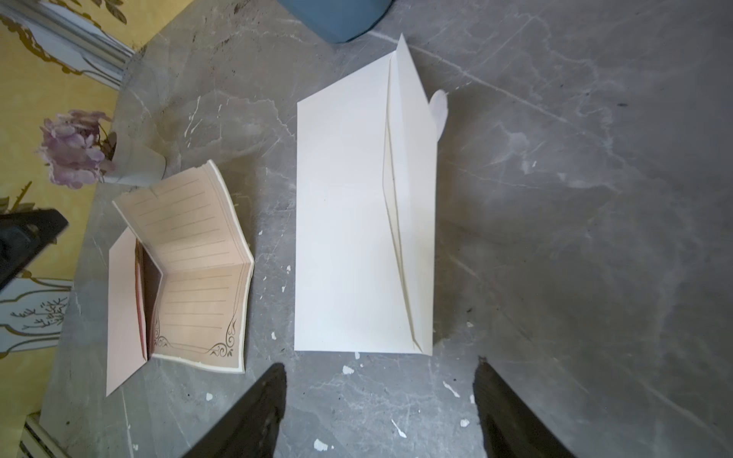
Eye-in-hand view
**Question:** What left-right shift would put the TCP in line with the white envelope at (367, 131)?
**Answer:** left by 0.3 in

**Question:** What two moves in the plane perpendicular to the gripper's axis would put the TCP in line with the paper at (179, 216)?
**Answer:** left by 8.4 in / down by 0.9 in

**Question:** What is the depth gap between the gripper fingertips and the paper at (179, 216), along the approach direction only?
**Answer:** 7.5 in

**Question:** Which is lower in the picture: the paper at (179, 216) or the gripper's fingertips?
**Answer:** the gripper's fingertips

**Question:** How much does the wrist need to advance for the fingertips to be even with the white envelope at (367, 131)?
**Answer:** 6.7 in

